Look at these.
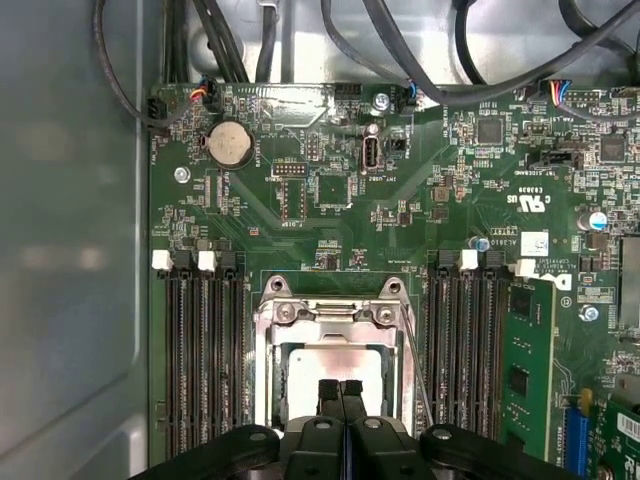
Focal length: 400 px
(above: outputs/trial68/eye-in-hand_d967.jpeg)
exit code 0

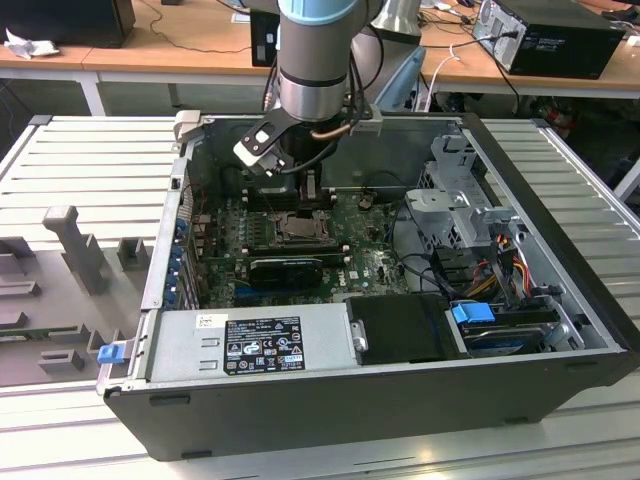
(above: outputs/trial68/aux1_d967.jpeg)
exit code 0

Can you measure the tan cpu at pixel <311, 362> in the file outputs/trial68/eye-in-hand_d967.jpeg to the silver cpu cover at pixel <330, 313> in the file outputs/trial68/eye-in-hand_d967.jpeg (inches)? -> 1 in
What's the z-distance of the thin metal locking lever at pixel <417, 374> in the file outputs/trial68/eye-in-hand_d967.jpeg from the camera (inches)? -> 7 in
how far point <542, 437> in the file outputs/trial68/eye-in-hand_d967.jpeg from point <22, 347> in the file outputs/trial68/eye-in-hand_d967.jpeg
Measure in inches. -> 7 in
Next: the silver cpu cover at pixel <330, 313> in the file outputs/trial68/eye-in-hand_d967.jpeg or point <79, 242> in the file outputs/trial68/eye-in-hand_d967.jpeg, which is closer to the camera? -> Point <79, 242> in the file outputs/trial68/eye-in-hand_d967.jpeg
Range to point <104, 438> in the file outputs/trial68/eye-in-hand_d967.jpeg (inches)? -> 6 in
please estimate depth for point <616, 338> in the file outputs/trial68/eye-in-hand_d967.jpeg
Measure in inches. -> 7 in
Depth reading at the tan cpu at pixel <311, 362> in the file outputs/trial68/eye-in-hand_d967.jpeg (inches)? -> 7 in
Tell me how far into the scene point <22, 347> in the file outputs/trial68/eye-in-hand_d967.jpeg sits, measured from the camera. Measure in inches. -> 5 in
